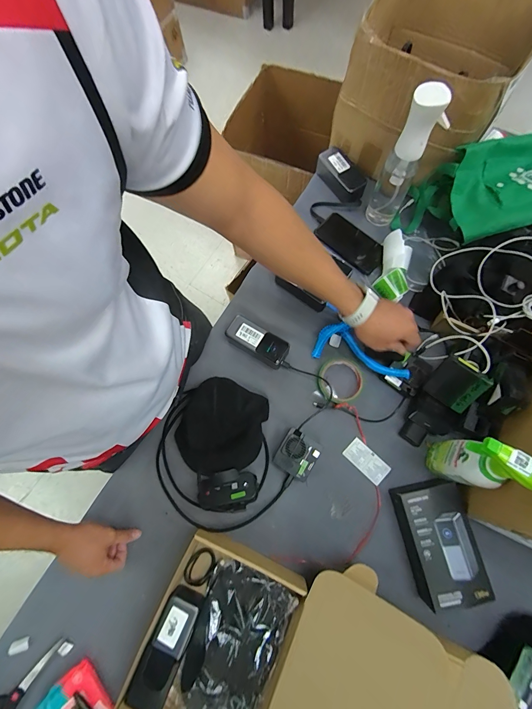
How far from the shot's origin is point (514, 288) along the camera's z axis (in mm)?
567

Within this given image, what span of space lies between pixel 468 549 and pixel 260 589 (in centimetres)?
35.2

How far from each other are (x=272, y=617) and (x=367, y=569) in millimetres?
175

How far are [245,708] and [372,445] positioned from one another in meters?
0.46

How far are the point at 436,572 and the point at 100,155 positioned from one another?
68.1 centimetres

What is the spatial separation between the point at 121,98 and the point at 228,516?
0.60 metres

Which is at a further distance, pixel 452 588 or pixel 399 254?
pixel 399 254

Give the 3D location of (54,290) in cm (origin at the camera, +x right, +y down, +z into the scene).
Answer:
(-14.0, -4.2, 21.0)

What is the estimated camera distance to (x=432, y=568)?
510 millimetres

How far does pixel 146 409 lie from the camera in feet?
1.28

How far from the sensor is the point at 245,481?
1.892 ft

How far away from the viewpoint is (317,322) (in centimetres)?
68.4

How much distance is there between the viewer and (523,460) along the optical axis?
39.9 centimetres

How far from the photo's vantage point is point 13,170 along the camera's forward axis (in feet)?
0.54

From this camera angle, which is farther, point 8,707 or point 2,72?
point 8,707

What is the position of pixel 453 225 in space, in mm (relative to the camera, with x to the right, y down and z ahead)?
(374, -256, 629)

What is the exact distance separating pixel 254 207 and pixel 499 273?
514 mm

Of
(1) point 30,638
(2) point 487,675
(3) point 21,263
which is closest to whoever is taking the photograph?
(3) point 21,263

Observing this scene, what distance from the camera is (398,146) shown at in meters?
0.57

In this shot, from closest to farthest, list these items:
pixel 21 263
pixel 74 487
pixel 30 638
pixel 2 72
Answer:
1. pixel 2 72
2. pixel 21 263
3. pixel 30 638
4. pixel 74 487

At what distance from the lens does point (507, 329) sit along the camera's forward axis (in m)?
0.58

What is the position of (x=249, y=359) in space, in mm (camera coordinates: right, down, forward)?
(-35, 12, 670)

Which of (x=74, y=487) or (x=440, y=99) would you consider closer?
(x=440, y=99)
